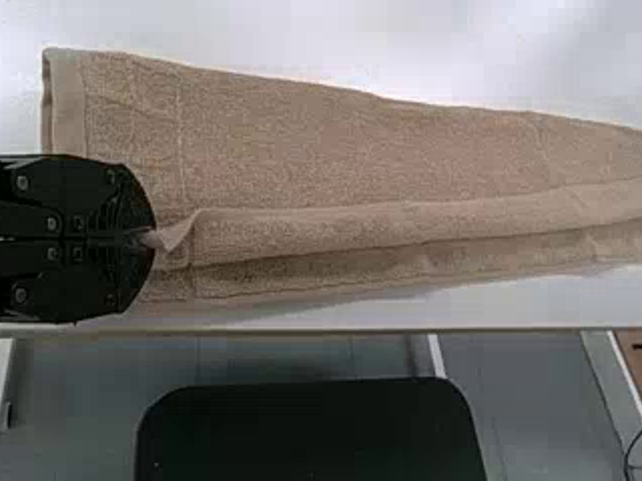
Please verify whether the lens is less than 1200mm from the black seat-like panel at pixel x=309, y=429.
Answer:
yes
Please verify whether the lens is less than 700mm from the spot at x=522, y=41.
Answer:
yes
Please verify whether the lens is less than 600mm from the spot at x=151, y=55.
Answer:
yes
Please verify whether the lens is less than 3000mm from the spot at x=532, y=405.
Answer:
yes
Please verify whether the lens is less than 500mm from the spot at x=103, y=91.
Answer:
yes
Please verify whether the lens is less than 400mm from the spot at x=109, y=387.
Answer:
no
